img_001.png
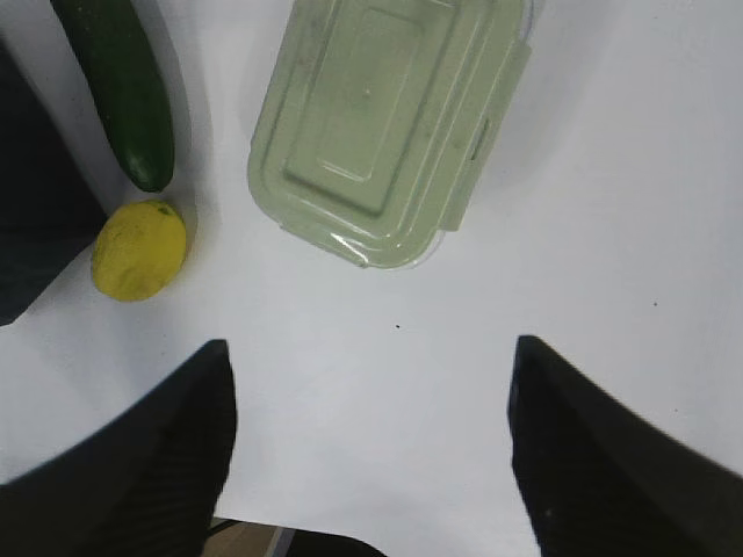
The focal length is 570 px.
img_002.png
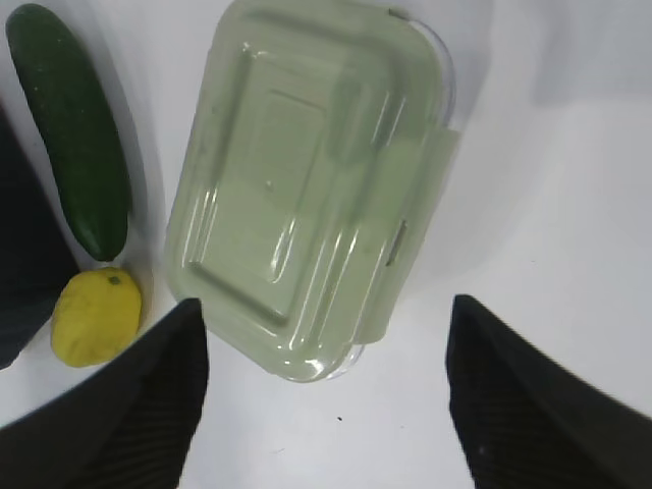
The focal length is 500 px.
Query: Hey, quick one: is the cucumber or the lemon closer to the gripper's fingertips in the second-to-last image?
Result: the lemon
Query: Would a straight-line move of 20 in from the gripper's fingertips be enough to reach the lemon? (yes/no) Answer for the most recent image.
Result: yes
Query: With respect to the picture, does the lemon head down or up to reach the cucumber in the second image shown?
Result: up
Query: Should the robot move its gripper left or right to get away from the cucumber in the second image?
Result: right
